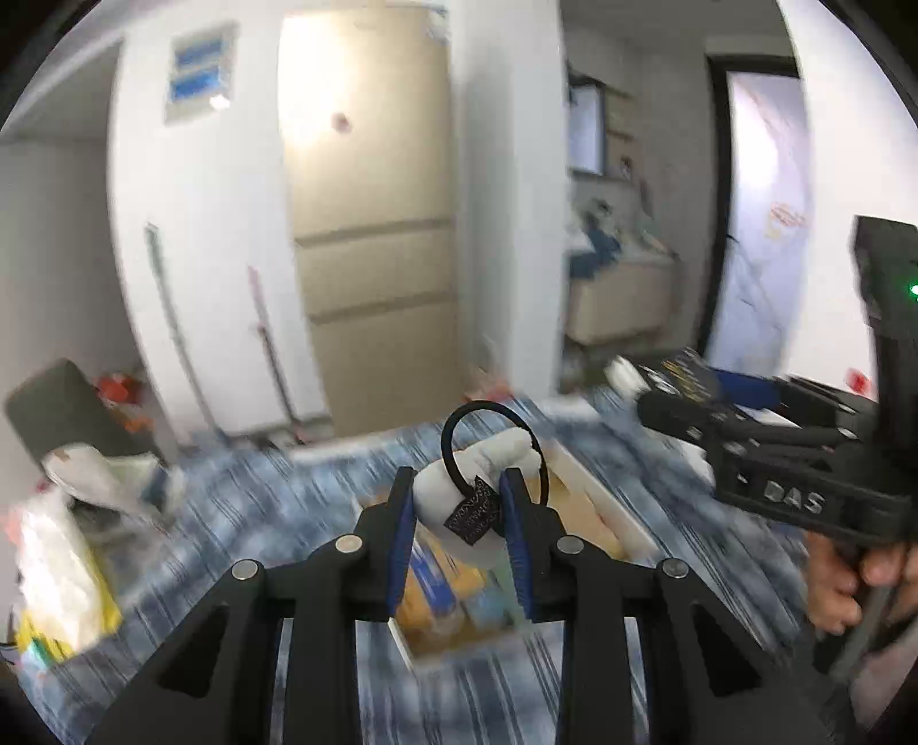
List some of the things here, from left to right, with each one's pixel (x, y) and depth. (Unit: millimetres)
1. beige door: [365, 106]; 761 mm
2. white storage box: [588, 510]; 339 mm

